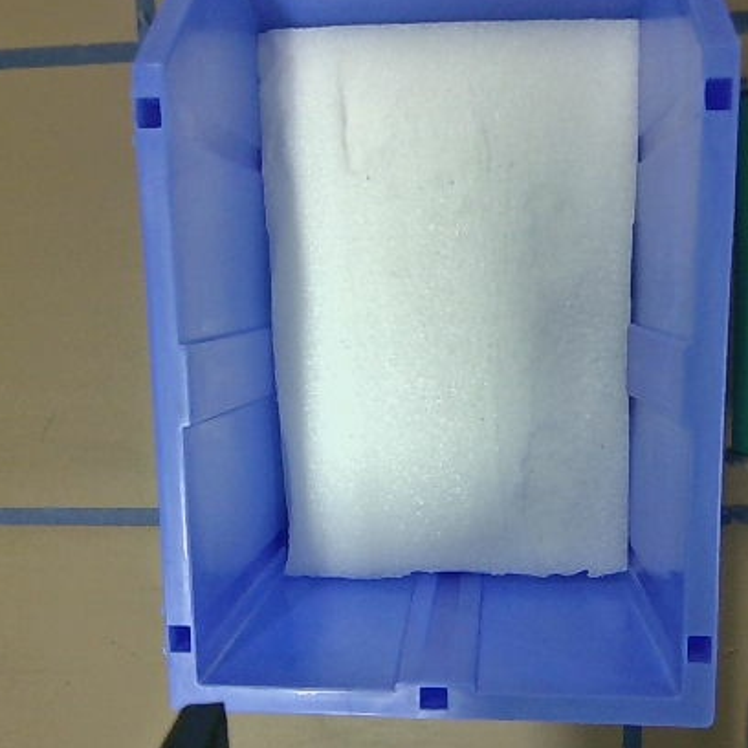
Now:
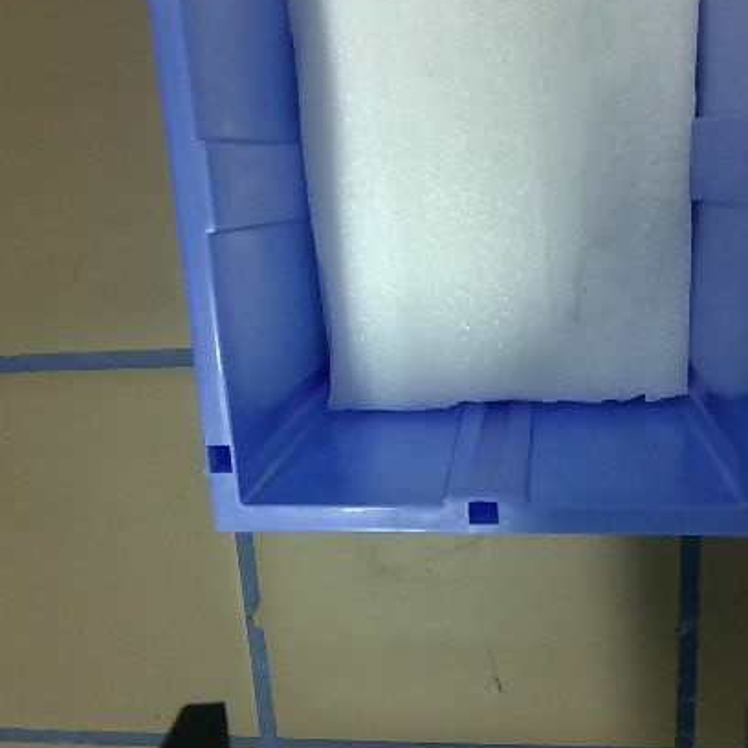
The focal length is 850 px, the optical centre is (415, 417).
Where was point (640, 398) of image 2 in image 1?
[583, 574]
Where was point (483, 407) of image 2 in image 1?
[434, 578]
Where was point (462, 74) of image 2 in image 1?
[423, 275]
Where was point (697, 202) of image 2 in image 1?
[634, 398]
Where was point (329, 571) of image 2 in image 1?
[277, 733]
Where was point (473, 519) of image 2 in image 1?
[424, 704]
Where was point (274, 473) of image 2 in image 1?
[231, 649]
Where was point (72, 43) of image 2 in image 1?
[60, 223]
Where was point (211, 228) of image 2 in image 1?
[186, 422]
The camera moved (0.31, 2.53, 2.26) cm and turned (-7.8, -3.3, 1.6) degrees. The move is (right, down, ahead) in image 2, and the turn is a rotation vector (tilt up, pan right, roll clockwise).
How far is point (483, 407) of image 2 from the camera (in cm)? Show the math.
In image 1: (434, 578)
Lens distortion: small
With the camera's turn undone = (434, 578) rotated by (7.8, 3.3, -1.6) degrees = (485, 459)
Disparity in y = 459 - 407 = 52 px
Pixels from centre = 459 - 417 = 42 px
Depth = (focal length × move down - pixels from centre × move ahead) / disparity = (850 × 2.53 - 42 × 2.26) / 52 = (2150.5 - 94.92) / 52 = 2055.58 / 52 = 39.5 cm
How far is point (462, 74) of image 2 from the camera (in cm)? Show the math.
In image 1: (423, 275)
Lens distortion: small
With the camera's turn undone = (423, 275) rotated by (7.8, 3.3, -1.6) degrees = (467, 151)
Disparity in y = 151 - 74 = 77 px
Pixels from centre = 151 - 417 = -266 px
Depth = (focal length × move down - pixels from centre × move ahead) / disparity = (850 × 2.53 - (-266) × 2.26) / 77 = (2150.5 - (-601.16)) / 77 = 2751.66 / 77 = 35.7 cm
